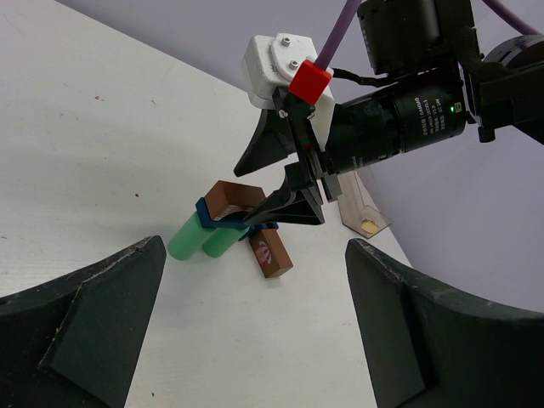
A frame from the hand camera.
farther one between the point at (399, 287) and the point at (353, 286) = The point at (353, 286)
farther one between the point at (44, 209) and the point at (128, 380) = The point at (44, 209)
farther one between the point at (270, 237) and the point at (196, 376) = The point at (270, 237)
